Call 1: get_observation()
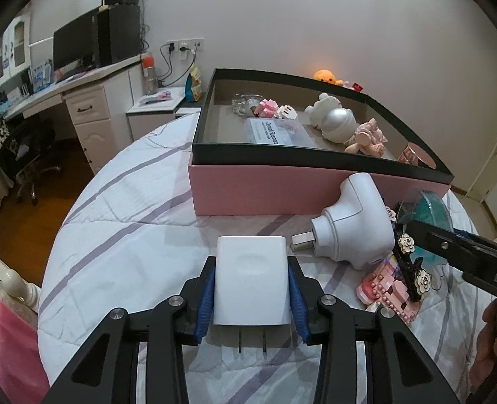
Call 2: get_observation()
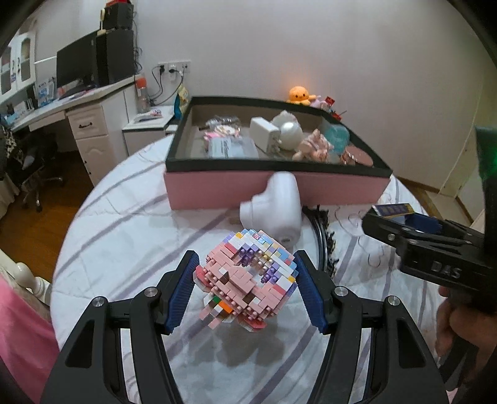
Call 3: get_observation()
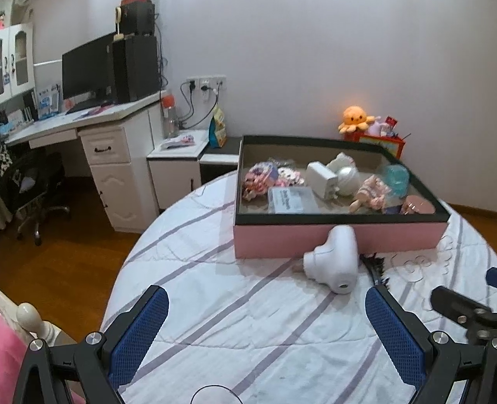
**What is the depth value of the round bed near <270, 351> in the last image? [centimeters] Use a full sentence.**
Measured from the camera, the round bed near <270, 351> in the last image is 16.9 cm away.

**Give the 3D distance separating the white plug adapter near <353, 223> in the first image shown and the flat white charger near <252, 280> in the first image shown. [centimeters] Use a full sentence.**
Between the white plug adapter near <353, 223> in the first image shown and the flat white charger near <252, 280> in the first image shown, the distance is 6.6 cm.

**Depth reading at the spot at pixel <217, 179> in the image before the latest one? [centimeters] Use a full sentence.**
The spot at pixel <217, 179> in the image before the latest one is at a depth of 17.4 cm.

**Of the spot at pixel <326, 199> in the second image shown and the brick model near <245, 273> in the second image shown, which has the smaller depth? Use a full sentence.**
Of the spot at pixel <326, 199> in the second image shown and the brick model near <245, 273> in the second image shown, the camera is closer to the brick model near <245, 273> in the second image shown.

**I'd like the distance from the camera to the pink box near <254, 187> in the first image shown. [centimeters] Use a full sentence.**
The camera is separated from the pink box near <254, 187> in the first image shown by 13.2 cm.

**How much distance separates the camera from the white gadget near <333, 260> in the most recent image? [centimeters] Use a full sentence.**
The white gadget near <333, 260> in the most recent image has a depth from the camera of 20.5 cm.

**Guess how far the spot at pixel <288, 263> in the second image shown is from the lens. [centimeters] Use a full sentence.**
The spot at pixel <288, 263> in the second image shown is at a depth of 10.0 cm.

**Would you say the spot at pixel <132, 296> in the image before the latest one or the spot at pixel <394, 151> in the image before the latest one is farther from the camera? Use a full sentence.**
Of the spot at pixel <132, 296> in the image before the latest one and the spot at pixel <394, 151> in the image before the latest one, the camera is farther from the spot at pixel <394, 151> in the image before the latest one.

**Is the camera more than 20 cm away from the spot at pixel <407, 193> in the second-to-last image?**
Yes

